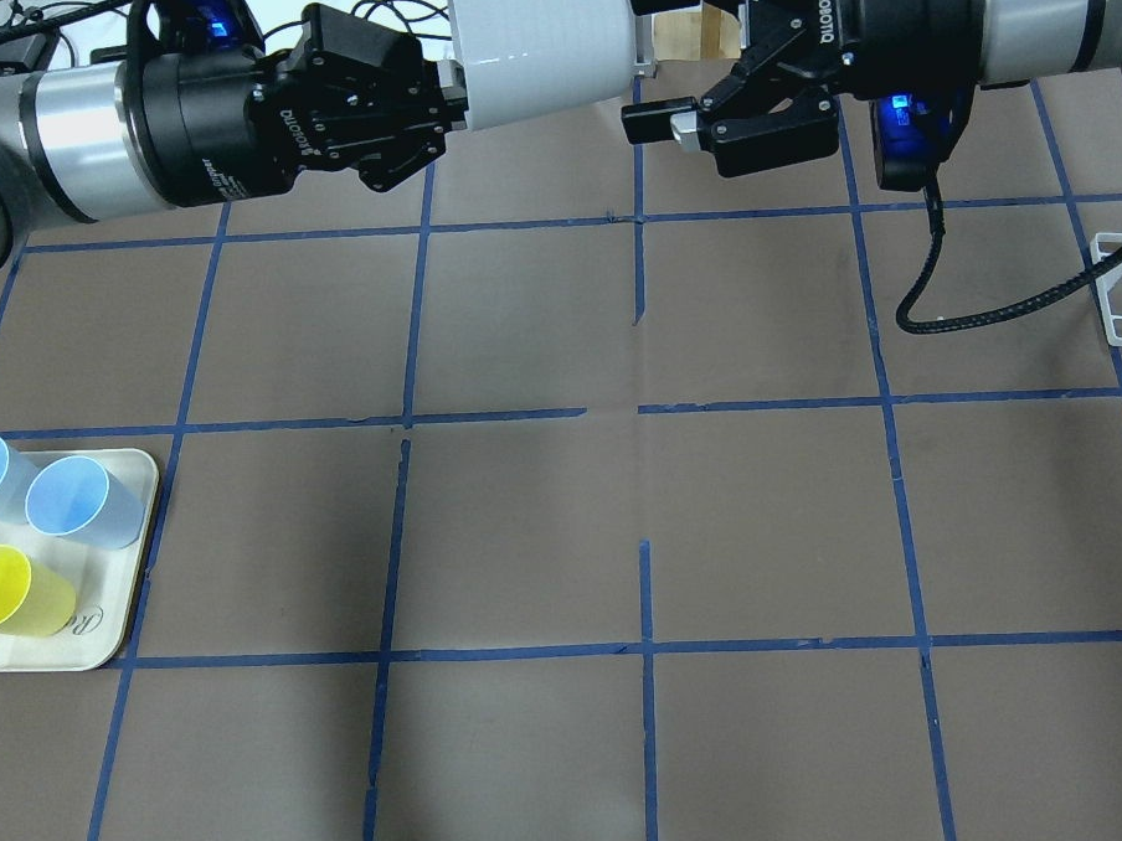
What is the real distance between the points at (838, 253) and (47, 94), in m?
0.739
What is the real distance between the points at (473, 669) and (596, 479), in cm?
21.2
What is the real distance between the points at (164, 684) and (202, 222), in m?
0.527
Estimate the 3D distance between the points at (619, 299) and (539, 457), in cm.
20.0
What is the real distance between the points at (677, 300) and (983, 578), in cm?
41.3
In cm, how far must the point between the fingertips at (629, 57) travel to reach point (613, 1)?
4.6
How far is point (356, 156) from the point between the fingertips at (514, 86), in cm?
9.3
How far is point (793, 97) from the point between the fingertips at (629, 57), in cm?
9.9
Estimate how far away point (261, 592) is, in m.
0.827
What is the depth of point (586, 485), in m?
0.857
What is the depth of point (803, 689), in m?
0.767
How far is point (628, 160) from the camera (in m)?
1.019
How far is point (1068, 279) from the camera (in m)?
0.912
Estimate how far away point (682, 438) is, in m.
0.868
